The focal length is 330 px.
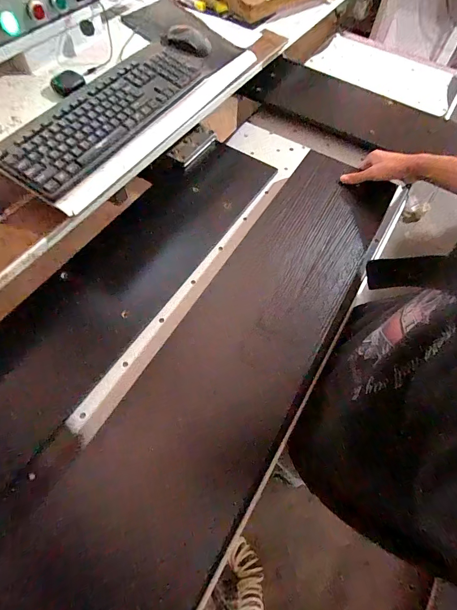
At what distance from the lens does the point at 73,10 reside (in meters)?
0.615

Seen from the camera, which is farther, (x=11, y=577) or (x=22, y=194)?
(x=22, y=194)

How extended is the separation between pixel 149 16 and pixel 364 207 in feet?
2.177

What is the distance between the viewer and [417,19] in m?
1.961

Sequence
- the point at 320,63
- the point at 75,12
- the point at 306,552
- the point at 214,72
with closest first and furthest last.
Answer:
1. the point at 75,12
2. the point at 214,72
3. the point at 320,63
4. the point at 306,552

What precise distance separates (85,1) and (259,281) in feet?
2.062

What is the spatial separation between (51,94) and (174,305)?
44.5 centimetres

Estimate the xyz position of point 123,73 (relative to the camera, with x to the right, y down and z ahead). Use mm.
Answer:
(-203, -456, 643)

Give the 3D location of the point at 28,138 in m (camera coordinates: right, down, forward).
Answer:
(-0.329, -0.277, 0.551)

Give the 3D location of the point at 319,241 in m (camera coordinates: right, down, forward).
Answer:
(0.177, -0.123, 0.619)

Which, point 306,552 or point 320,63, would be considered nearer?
point 320,63

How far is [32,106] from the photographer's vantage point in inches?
23.97

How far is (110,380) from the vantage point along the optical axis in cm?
56.4

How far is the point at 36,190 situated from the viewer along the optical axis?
539 millimetres

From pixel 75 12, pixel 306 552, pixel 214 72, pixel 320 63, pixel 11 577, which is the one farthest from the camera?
pixel 306 552

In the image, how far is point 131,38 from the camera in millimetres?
720

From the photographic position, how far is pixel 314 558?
126.7 cm

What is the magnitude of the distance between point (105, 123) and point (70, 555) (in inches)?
27.04

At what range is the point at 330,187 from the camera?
684 millimetres

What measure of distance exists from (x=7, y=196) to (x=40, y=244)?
105 mm

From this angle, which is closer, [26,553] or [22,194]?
[26,553]

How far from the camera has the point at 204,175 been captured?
0.776 m

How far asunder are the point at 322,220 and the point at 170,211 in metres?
0.329
